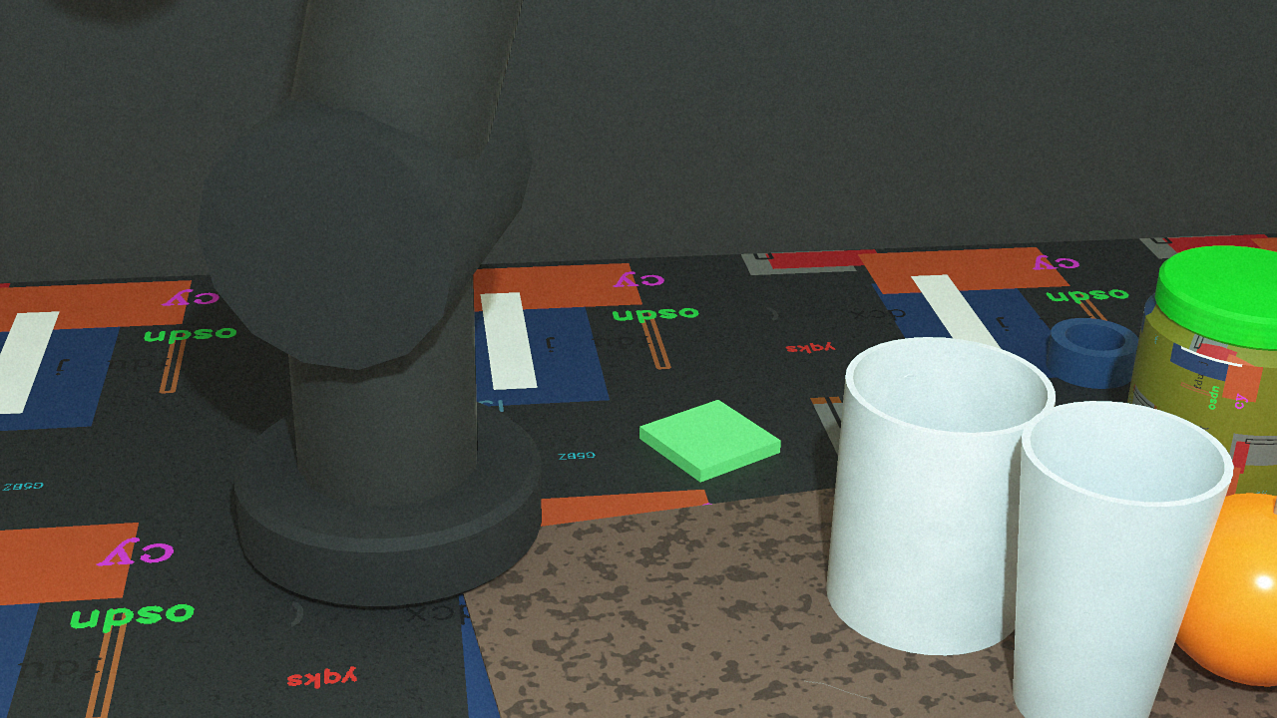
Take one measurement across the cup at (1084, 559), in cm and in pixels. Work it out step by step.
True size ≈ 6.4 cm
Opposite edges: (1018, 557), (1201, 564)
Size in pixels = sqrt((1201 - 1018)^2 + (564 - 557)^2) = 183 px
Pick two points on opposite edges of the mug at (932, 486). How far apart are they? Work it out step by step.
True size ≈ 13.2 cm
Opposite edges: (903, 650), (959, 339)
Size in pixels = sqrt((959 - 903)^2 + (650 - 339)^2) = 316 px
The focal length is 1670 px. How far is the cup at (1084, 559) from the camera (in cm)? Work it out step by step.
Depth = focal length * true size / size in pixels = 1670 * 6.4 / 183 = 58.4 cm
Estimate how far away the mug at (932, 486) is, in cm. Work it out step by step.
Depth = focal length * true size / size in pixels = 1670 * 13.2 / 316 = 69.8 cm
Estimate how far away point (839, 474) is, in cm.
68.4
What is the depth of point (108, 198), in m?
1.103
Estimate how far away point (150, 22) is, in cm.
105.3
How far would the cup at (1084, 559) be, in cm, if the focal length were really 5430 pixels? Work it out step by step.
Depth = focal length * true size / size in pixels = 5430 * 6.4 / 183 = 189.9 cm
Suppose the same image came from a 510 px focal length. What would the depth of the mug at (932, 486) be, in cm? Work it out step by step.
Depth = focal length * true size / size in pixels = 510 * 13.2 / 316 = 21.3 cm
